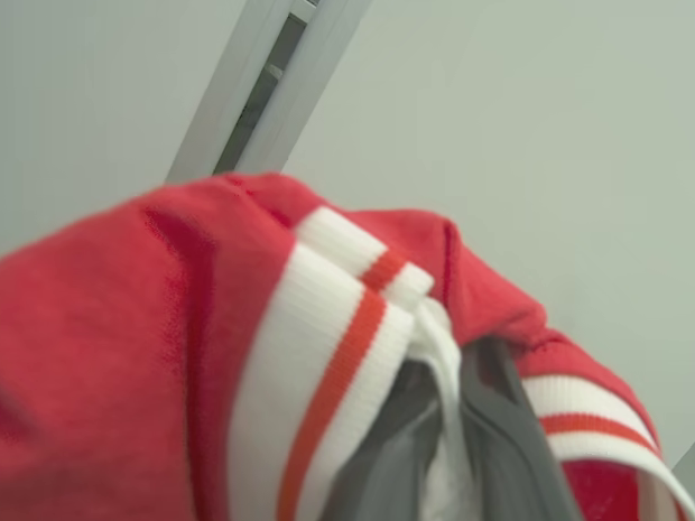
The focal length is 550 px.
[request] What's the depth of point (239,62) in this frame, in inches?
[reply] 19.8
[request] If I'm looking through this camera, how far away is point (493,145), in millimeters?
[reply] 596
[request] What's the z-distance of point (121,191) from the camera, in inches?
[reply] 20.8
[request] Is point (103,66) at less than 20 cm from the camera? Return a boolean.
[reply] False
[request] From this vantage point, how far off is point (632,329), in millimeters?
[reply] 798
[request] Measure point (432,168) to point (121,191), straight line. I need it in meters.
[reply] 0.301
